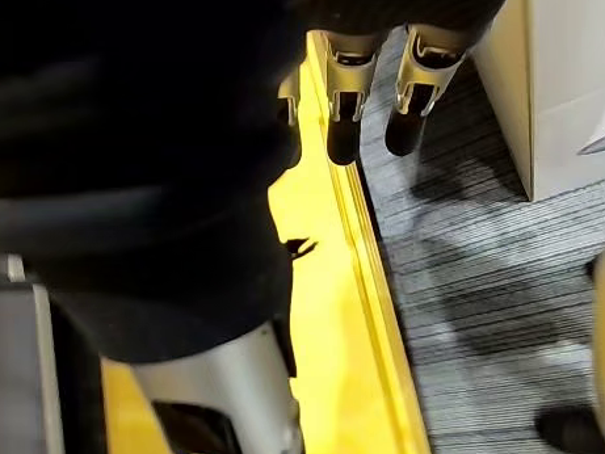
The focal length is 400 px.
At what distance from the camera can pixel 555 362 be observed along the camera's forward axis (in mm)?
506

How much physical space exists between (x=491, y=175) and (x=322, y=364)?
35.8 centimetres

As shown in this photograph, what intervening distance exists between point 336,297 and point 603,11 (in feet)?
1.05

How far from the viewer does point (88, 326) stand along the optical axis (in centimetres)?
6.7

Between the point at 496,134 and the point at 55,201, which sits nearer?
the point at 55,201

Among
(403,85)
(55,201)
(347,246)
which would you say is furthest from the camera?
(347,246)

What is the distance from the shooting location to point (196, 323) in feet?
0.21

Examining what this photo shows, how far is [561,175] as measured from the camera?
1.429 ft

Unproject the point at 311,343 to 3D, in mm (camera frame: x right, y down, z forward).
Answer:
(9, 125, 429)

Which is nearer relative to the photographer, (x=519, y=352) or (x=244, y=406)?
(x=244, y=406)

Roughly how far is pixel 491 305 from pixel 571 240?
0.435 ft

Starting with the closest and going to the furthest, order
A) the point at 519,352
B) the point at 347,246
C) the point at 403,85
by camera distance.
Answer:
the point at 403,85 → the point at 347,246 → the point at 519,352

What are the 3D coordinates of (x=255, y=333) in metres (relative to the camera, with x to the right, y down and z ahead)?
(-0.008, 0.019, 0.070)

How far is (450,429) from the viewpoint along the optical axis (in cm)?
56.6

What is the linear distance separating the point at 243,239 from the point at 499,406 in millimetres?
598

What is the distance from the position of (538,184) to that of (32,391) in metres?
0.99

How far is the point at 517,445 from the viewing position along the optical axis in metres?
0.52

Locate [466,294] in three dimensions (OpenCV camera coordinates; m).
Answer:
(0.236, 0.097, 0.565)

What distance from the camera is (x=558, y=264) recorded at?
1.676 ft

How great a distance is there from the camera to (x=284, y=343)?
77mm

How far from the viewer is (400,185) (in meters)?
0.62

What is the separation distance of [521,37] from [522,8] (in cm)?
3.1

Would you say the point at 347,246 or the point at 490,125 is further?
the point at 490,125
